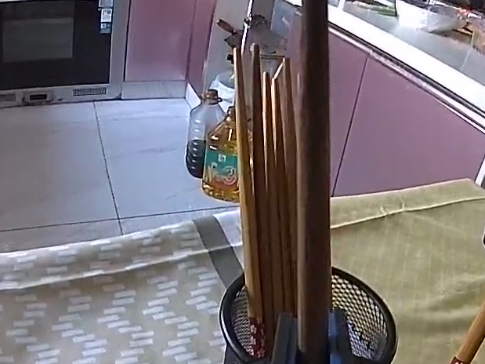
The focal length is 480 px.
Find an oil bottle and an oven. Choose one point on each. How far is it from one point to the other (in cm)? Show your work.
Oil bottle: pixel (220, 180), depth ≈ 175.0 cm
Oven: pixel (46, 14), depth ≈ 190.4 cm
Gap across the image ≈ 121.1 cm
Depth gap = 190.4 − 175.0 = 15.4 cm
Straight-line distance = √(gap across the image² + depth gap²) = √(121.1² + 15.4²) = 122.1 cm
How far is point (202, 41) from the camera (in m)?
2.224
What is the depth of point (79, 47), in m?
2.075
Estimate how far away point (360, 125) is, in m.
1.140
